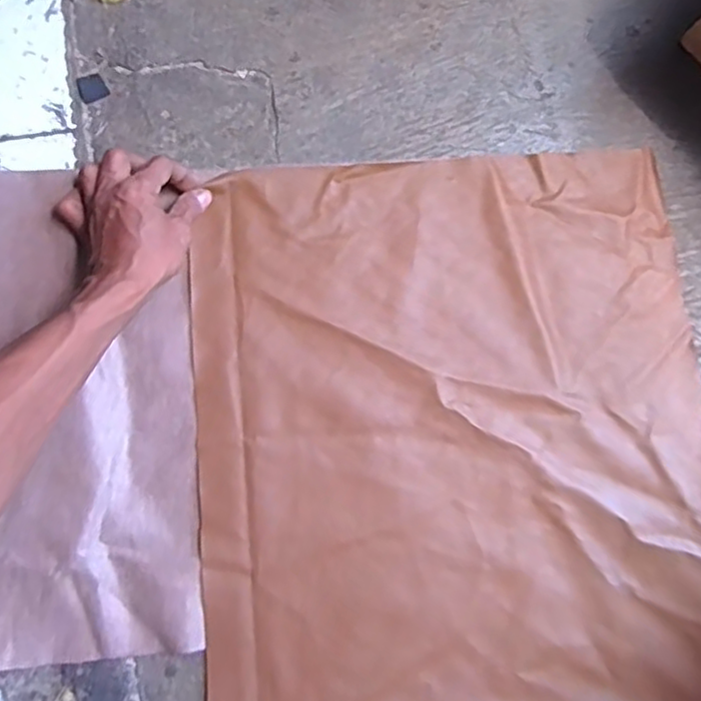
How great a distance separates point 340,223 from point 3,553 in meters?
0.364

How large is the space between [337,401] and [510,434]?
0.144 m

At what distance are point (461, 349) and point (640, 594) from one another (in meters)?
0.226

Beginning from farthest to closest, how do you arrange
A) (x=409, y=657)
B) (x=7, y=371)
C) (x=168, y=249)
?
(x=409, y=657) → (x=168, y=249) → (x=7, y=371)

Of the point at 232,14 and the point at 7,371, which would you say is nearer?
the point at 7,371

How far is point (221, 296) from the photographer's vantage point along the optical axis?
1.865 feet

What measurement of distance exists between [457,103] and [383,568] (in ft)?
1.309

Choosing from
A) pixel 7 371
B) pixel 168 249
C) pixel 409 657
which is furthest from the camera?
pixel 409 657

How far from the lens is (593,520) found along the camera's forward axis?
1.919ft

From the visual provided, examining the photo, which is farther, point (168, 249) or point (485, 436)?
point (485, 436)

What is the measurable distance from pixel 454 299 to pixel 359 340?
8.9 centimetres

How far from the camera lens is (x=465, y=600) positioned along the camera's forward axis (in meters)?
0.581

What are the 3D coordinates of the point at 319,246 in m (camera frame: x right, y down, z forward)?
(-0.028, -0.093, 0.581)

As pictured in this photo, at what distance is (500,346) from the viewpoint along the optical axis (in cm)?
59.2

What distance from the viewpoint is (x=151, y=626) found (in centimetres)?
55.0

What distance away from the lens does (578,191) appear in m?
0.604

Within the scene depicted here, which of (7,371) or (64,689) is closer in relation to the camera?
(7,371)

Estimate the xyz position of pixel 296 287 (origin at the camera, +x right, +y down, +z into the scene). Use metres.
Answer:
(-0.047, -0.057, 0.575)

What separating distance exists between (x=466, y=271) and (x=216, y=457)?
0.852ft

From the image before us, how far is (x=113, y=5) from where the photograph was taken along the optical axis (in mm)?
573

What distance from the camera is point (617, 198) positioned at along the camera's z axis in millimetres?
607

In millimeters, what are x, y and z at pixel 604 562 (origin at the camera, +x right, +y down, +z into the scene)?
(196, 157, 585)

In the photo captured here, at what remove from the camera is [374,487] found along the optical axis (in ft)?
1.880
